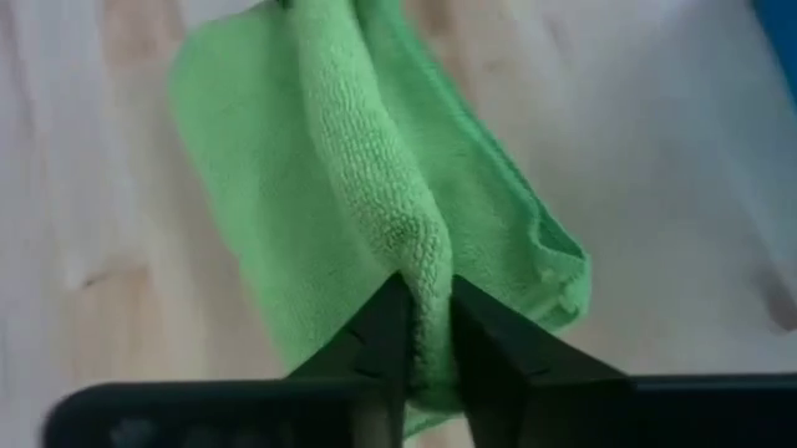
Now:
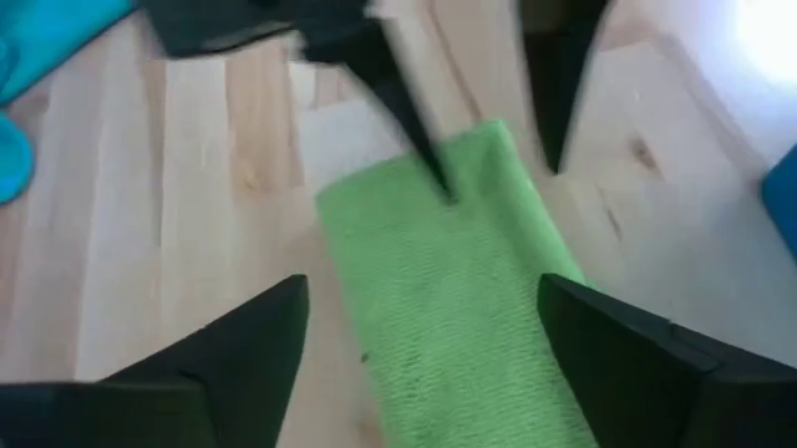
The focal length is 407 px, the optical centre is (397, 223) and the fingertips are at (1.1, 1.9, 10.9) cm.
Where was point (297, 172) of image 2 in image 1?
[176, 21]
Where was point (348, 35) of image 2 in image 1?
out of view
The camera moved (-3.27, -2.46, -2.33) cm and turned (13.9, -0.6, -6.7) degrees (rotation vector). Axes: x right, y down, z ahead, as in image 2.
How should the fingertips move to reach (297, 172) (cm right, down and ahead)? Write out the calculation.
Same point in image 1: (176, 21)
Lens distortion: small
Without the rotation = (176, 21) rotated by (-13.9, 0.6, 6.7) degrees = (218, 112)
Shift in x = 218 - 297 = -79 px
Pixels from centre = 218 - 397 = -179 px
Depth = (focal length × move right - pixels from centre × move ahead) / shift = (407 × (-3.27) - (-179) × (-2.33)) / (-79) = (-1330.89 - 417.07) / (-79) = -1747.96 / (-79) = 22.1 cm
Right of the camera = (x - centre x) × depth / focal length = (297 - 397) × 22.1 / 407 = -5.4 cm
Down from the camera = (y - centre y) × depth / focal length = (172 - 223) × 22.1 / 407 = -2.8 cm
From the fingertips = (right, down, depth) - fingertips = (-5.4, -2.8, 22.1) - (1.1, 1.9, 10.9) = (-6.5, -4.7, 11.2) cm
Would the fingertips close on that exact spot? no
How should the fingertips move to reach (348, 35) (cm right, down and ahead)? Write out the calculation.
Same point in image 1: out of view, so can't triangulate
Estimated depth ≈ 11.9 cm
Right of the camera = (x - centre x) × depth / focal length = (348 - 397) × 11.9 / 407 = -1.4 cm
Down from the camera = (y - centre y) × depth / focal length = (35 - 223) × 11.9 / 407 = -5.5 cm
From the fingertips = (right, down, depth) - fingertips = (-1.4, -5.5, 11.9) - (1.1, 1.9, 10.9) = (-2.5, -7.4, 1.0) cm
Would the fingertips close on that exact spot? no
